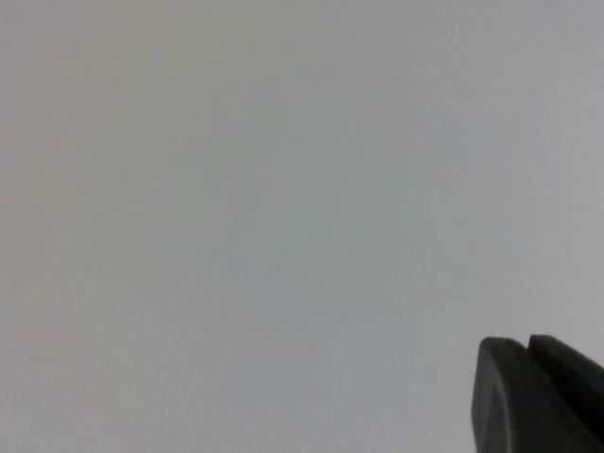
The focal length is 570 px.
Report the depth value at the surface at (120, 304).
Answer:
It's about 41.6 cm away.
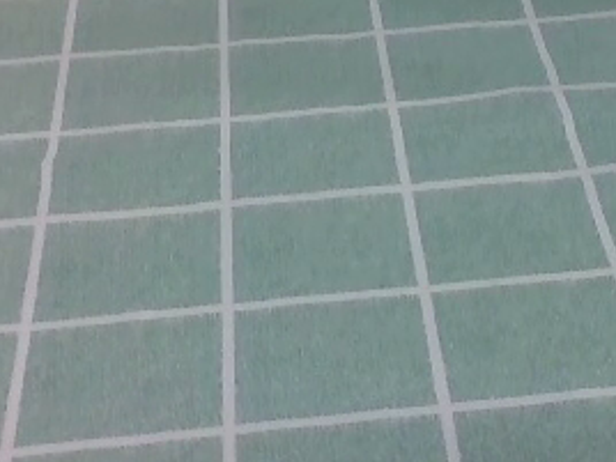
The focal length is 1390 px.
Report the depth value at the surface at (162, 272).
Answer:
It's about 35.6 cm away.
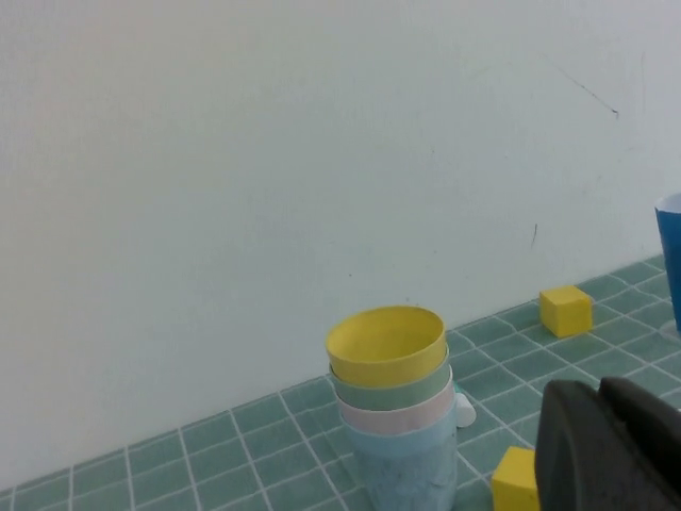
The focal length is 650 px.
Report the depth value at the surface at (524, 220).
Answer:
It's about 69.3 cm away.
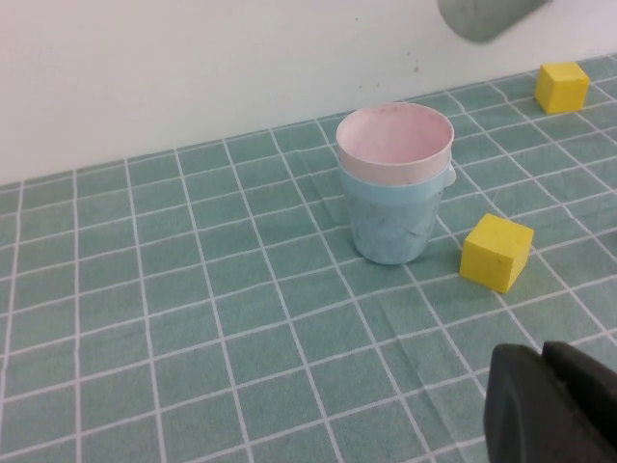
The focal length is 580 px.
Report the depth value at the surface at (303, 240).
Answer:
It's about 47.8 cm away.
